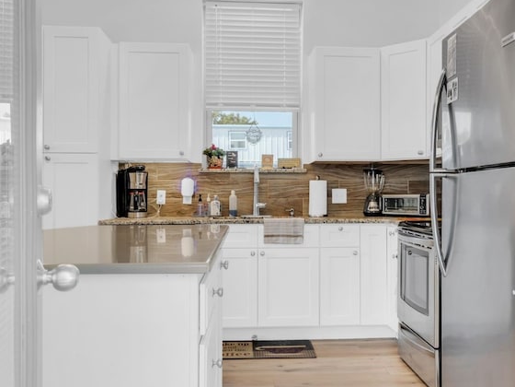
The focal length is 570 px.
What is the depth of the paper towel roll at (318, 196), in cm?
455.1
